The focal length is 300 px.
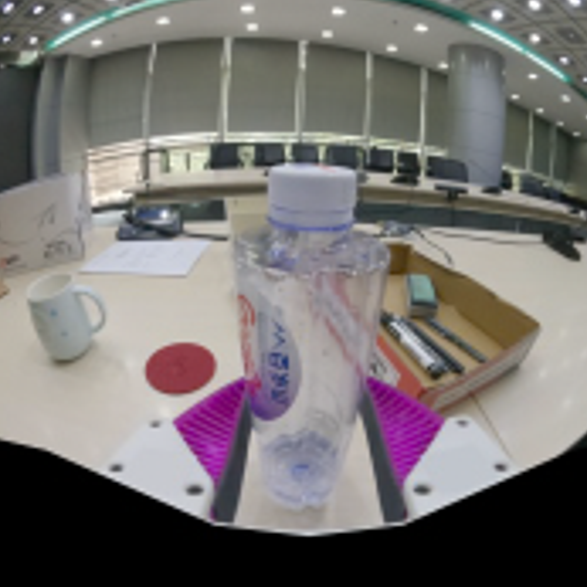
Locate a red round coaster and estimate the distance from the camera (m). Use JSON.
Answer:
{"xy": [184, 368], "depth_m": 0.335}

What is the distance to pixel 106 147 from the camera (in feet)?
13.176

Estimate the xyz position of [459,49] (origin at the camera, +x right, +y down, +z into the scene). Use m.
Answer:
(2.566, -3.760, 2.804)

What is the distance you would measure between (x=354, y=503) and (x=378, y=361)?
0.508 feet

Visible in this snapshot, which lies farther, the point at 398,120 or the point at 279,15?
the point at 398,120

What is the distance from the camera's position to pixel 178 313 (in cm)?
44.1

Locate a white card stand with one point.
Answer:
(42, 222)

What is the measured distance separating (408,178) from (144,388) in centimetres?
216.0

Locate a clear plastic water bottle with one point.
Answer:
(307, 324)

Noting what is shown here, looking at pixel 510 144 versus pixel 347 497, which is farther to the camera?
pixel 510 144

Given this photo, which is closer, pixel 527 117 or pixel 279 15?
pixel 279 15

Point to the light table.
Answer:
[575,313]

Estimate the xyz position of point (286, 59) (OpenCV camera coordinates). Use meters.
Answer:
(-0.191, -4.130, 4.054)

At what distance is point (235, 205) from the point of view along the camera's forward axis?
63.7 cm

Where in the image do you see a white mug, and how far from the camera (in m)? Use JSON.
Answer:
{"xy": [66, 317], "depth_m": 0.286}

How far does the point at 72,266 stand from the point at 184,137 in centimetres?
479.2

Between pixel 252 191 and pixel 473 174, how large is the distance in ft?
12.129

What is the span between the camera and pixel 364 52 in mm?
4171

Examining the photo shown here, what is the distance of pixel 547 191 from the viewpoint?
2793 mm

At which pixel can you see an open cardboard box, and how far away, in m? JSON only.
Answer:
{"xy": [463, 324], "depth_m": 0.418}

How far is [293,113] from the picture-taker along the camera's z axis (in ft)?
15.148

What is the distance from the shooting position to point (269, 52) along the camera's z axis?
12.895ft

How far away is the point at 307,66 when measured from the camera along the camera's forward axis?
4.185 meters
